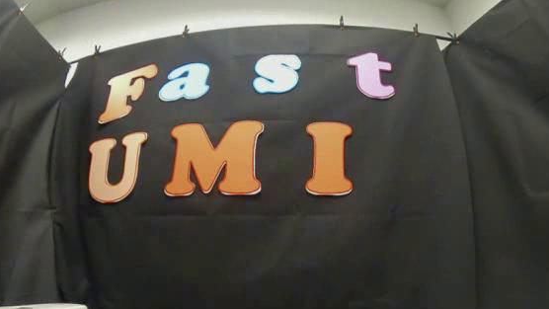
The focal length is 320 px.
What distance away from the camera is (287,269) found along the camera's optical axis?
107.6 centimetres

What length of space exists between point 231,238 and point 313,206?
334 mm

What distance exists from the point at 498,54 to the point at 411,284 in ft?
3.81

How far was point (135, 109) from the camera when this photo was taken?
1.52 meters

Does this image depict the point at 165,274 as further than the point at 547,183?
Yes

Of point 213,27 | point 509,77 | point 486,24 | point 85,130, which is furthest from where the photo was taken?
point 213,27

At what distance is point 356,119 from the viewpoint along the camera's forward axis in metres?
1.28

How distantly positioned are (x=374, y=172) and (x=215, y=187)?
61.2 centimetres

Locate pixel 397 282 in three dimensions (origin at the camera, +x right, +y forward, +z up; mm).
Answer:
(428, 984, -504)

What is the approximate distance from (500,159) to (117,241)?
160.0 cm

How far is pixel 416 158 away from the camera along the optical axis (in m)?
1.18

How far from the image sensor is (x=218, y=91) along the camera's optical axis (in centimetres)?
145.6

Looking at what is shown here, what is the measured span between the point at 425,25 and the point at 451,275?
5.409ft

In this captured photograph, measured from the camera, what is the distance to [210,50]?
1.60 meters

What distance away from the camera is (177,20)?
1.90 m

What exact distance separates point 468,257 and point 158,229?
1217 mm

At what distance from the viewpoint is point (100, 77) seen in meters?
1.71

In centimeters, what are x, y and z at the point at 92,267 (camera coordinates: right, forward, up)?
(-85.9, 123.1, -50.0)

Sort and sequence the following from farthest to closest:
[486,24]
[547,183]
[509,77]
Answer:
[486,24], [509,77], [547,183]

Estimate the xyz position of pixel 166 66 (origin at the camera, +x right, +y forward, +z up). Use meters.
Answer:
(-0.578, 1.609, 0.565)

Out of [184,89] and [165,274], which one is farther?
[184,89]

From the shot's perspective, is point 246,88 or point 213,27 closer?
point 246,88

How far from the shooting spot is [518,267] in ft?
2.55
